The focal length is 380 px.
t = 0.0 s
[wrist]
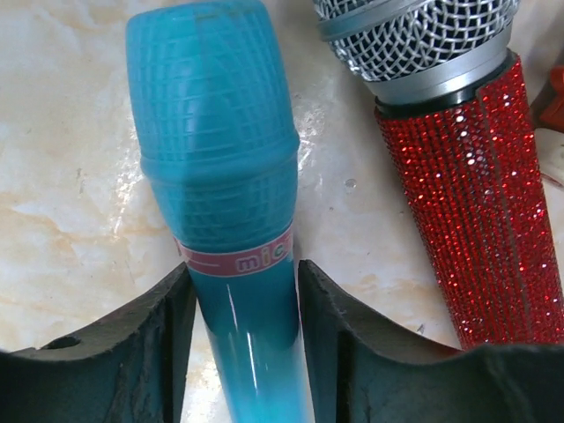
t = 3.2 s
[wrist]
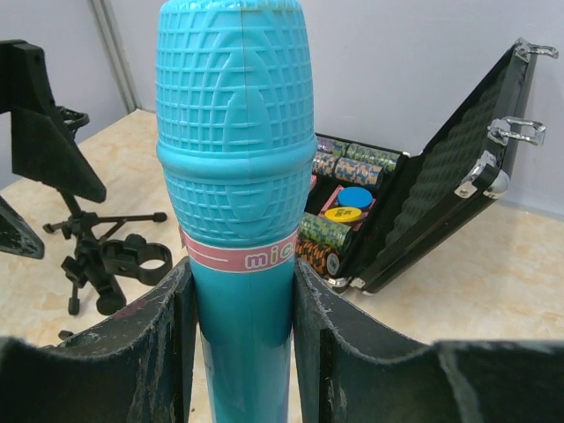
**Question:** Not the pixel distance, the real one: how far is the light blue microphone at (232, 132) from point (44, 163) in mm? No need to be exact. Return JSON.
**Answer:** {"result_mm": 263}

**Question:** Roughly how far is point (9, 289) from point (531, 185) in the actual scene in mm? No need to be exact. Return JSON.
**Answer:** {"result_mm": 763}

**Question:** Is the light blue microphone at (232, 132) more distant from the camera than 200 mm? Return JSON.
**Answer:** {"result": false}

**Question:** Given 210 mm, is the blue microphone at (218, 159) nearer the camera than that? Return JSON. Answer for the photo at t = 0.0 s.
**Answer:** {"result": true}

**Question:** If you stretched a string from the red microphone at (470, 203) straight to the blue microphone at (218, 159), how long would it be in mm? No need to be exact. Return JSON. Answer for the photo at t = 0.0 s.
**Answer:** {"result_mm": 75}

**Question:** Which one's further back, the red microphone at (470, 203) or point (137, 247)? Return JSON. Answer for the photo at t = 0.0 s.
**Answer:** {"result": "point (137, 247)"}

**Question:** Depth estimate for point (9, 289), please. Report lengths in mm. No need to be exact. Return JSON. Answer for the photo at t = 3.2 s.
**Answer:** {"result_mm": 501}

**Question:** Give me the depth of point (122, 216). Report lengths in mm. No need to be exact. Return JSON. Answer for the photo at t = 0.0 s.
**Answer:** {"result_mm": 137}

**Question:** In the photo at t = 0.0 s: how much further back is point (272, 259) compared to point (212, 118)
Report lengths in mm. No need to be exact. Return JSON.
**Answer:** {"result_mm": 24}

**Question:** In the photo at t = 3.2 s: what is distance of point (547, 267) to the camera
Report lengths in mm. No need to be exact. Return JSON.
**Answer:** {"result_mm": 495}

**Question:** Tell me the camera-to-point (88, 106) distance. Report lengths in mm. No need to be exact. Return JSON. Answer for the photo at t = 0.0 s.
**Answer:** {"result_mm": 121}

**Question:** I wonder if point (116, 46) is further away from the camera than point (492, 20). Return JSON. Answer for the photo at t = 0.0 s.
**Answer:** {"result": true}

